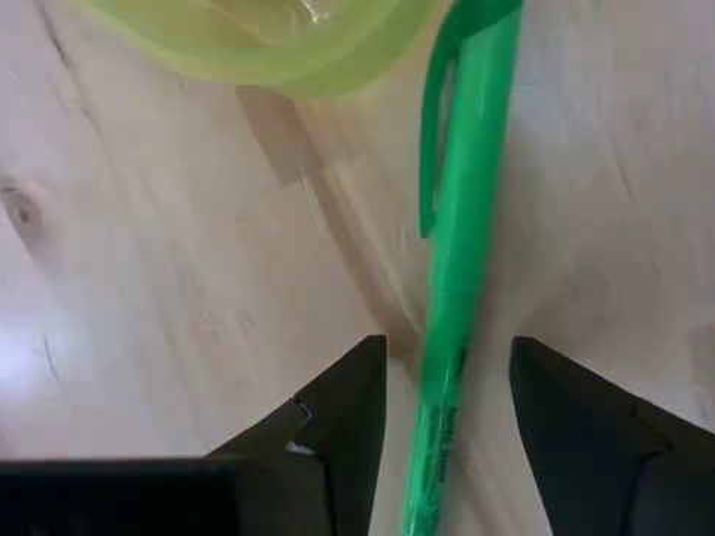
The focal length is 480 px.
Need depth of the point at (428, 115) from the camera.
Somewhere near 10.2 cm.
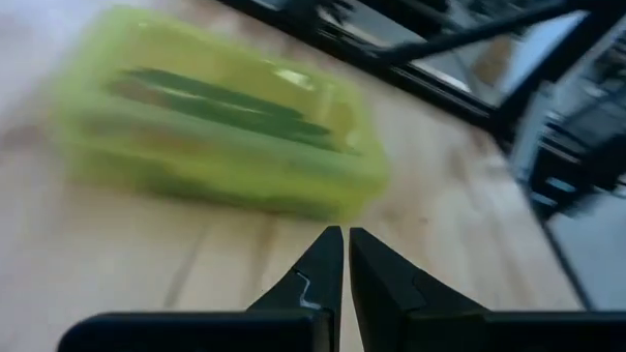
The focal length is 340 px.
Need depth of the point at (58, 17) from the camera.
Somewhere near 30.5 cm.
